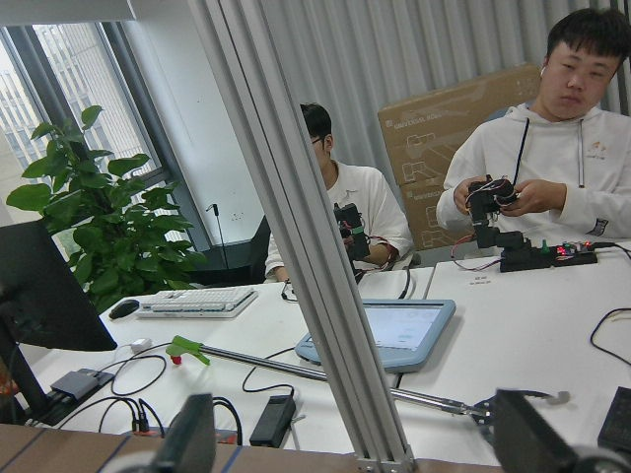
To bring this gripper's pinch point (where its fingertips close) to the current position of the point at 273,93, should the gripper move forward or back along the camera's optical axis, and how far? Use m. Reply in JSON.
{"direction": "forward", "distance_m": 0.242}

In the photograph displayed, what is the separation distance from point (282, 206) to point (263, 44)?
14.5 cm

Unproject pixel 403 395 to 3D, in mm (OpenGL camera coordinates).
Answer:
(139, -257, -740)

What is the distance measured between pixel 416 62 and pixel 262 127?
2.950m

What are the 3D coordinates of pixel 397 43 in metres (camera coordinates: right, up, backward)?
(0.539, 1.297, -3.083)

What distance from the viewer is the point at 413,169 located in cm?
290.6

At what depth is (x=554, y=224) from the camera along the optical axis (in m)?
1.266

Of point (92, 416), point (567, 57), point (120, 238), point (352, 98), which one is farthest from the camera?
point (352, 98)

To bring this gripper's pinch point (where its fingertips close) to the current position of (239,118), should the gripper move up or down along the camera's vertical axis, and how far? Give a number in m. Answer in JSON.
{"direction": "up", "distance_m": 0.166}

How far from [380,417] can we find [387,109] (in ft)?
8.271

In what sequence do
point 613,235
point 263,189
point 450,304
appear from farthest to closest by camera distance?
point 613,235 → point 450,304 → point 263,189

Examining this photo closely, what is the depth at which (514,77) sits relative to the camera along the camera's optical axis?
8.525ft

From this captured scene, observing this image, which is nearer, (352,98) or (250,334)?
(250,334)

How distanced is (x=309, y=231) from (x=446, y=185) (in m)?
1.181

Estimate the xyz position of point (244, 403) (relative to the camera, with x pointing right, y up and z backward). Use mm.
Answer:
(-145, -329, -904)

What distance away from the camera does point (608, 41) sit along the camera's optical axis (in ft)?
3.490

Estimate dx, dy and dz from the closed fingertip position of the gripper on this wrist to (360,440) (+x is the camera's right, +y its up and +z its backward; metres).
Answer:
(0.039, -0.185, -0.384)

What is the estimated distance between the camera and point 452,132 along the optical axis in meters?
2.762

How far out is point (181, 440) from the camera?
0.381 ft

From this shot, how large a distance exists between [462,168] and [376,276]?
51.6 centimetres

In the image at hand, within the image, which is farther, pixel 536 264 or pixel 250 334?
pixel 250 334

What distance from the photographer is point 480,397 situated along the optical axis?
0.730m

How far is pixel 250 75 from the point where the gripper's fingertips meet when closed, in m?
0.320

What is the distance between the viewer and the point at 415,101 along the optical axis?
2752 mm

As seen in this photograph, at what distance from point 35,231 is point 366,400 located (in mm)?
747

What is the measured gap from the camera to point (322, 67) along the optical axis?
3.309 metres

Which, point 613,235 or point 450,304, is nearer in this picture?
point 450,304
